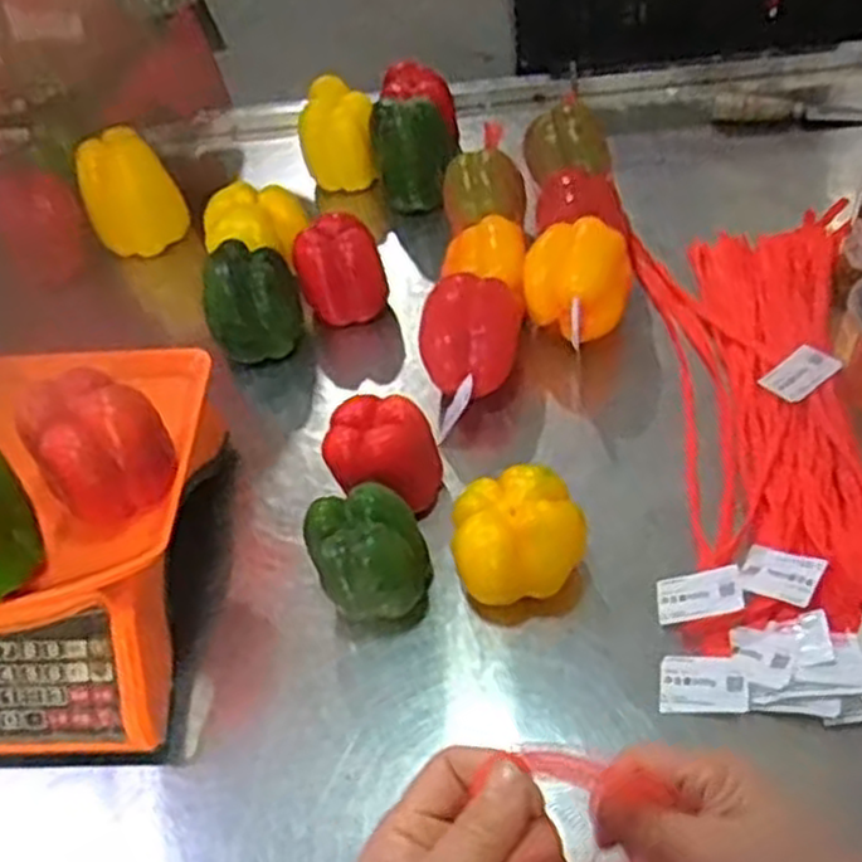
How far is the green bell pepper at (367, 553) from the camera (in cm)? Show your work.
Edges: (355, 486), (408, 620)
True size ≈ 10.6 cm
Size in pixels = sqrt((408 - 355)^2 + (620 - 486)^2) = 144 px
Focal length ≈ 920 px
Distance from the camera = focal length * true size / size in pixels = 920 * 10.6 / 144 = 67.7 cm
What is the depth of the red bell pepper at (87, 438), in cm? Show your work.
Edges: (61, 373), (143, 514)
True size ≈ 10.5 cm
Size in pixels = sqrt((143 - 61)^2 + (514 - 373)^2) = 163 px
Distance from the camera = focal length * true size / size in pixels = 920 * 10.5 / 163 = 59.3 cm
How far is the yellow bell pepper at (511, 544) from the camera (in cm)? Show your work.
Edges: (515, 464), (514, 604)
True size ≈ 10.5 cm
Size in pixels = sqrt((515 - 514)^2 + (604 - 464)^2) = 140 px
Distance from the camera = focal length * true size / size in pixels = 920 * 10.5 / 140 = 69.0 cm
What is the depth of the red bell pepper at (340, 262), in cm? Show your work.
Edges: (340, 212), (340, 328)
True size ≈ 10.8 cm
Size in pixels = 328 - 212 = 116 px
Distance from the camera = focal length * true size / size in pixels = 920 * 10.8 / 116 = 85.7 cm
